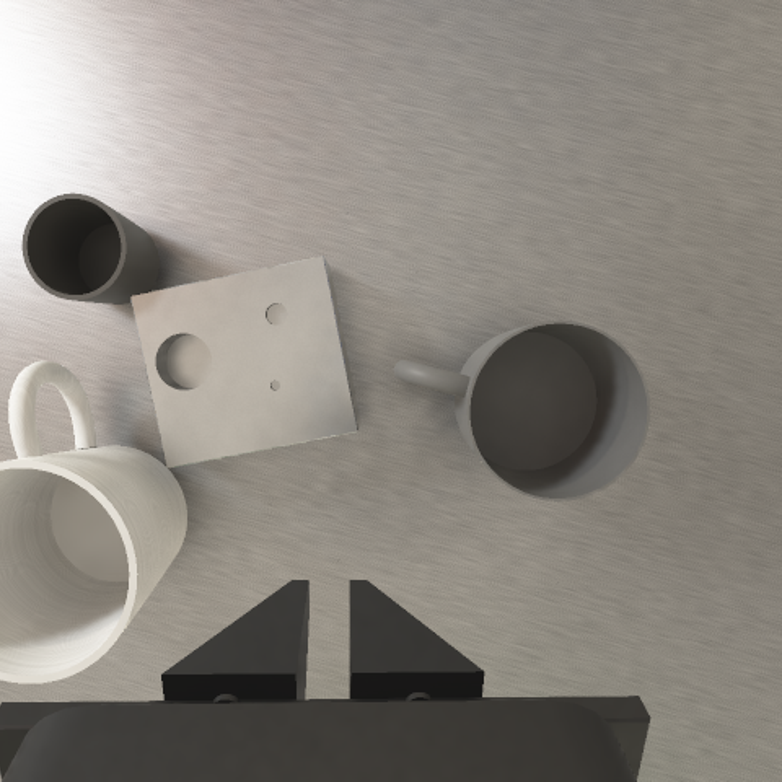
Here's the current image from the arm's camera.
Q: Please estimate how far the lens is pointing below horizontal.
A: approximately 87°
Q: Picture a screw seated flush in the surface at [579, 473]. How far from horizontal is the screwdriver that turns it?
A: approximately 1°
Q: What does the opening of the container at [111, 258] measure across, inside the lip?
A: approximately 43 mm
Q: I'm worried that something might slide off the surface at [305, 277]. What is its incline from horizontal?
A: approximately 0°
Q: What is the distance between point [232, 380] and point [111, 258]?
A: approximately 101 mm
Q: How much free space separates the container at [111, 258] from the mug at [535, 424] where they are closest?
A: approximately 131 mm
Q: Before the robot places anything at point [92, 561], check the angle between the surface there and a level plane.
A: approximately 0°
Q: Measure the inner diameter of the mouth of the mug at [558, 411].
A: approximately 74 mm
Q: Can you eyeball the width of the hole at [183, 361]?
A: approximately 27 mm
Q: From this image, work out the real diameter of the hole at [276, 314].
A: approximately 10 mm
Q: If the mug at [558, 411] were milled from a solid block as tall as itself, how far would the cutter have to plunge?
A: approximately 60 mm
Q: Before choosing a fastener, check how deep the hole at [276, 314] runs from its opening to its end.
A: approximately 4 mm
